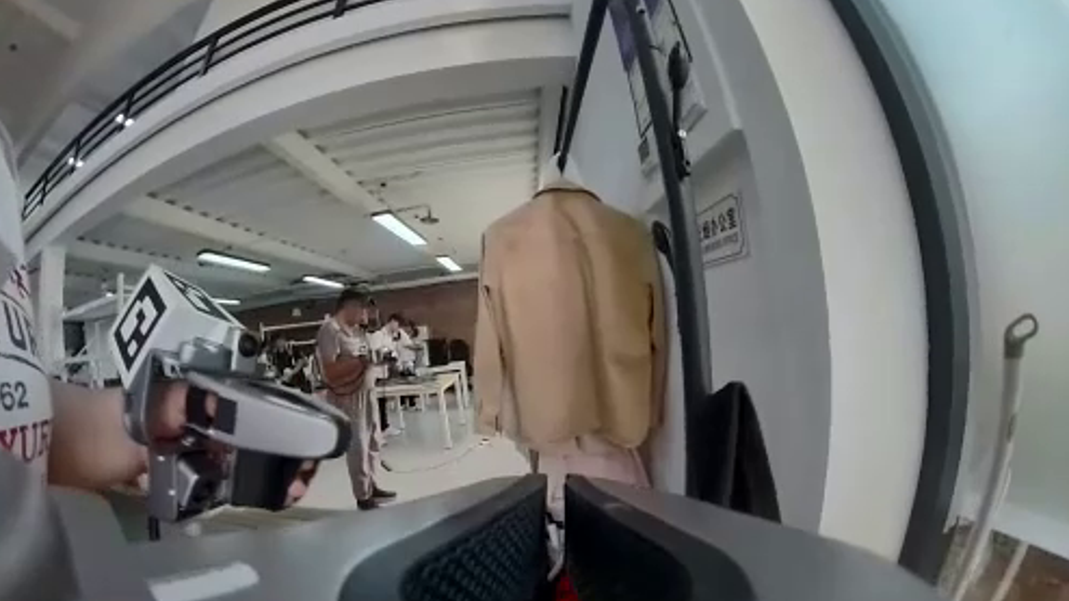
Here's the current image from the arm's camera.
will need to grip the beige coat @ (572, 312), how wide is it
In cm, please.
Around 50.5 cm.
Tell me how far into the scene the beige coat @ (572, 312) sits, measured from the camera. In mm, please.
Around 895 mm.
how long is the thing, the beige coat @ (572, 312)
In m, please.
Around 0.735 m.
